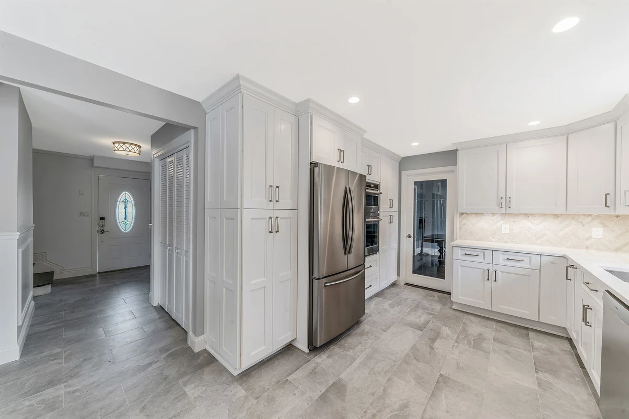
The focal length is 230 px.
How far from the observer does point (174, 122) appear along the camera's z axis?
2.25 m

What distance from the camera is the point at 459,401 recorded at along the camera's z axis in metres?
1.76

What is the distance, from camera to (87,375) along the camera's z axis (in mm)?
2010

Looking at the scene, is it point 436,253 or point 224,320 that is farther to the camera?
point 436,253

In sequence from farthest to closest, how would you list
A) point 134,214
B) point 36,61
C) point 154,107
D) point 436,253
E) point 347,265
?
point 134,214
point 436,253
point 347,265
point 154,107
point 36,61

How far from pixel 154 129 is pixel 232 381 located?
3406 mm

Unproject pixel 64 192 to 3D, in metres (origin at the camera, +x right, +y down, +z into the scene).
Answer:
(-5.15, -0.35, 4.76)

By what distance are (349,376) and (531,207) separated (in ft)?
10.7

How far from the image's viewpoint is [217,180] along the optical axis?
7.29 ft

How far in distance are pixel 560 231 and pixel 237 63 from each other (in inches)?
172

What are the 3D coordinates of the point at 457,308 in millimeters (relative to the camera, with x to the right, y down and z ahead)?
(2111, 1451, 3400)

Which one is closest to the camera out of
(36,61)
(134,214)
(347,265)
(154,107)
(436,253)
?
(36,61)

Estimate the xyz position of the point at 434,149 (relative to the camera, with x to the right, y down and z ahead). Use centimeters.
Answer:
(210, -105, 404)

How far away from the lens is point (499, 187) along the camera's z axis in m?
3.37

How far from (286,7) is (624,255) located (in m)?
4.16

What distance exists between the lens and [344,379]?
6.51 ft

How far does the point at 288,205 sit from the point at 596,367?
111 inches

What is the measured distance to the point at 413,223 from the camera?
14.7ft

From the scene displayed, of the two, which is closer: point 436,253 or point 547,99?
point 547,99

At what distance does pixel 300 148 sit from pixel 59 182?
18.1ft

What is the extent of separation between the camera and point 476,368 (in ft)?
6.97

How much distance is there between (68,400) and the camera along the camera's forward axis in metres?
1.75

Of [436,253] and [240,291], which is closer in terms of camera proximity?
[240,291]
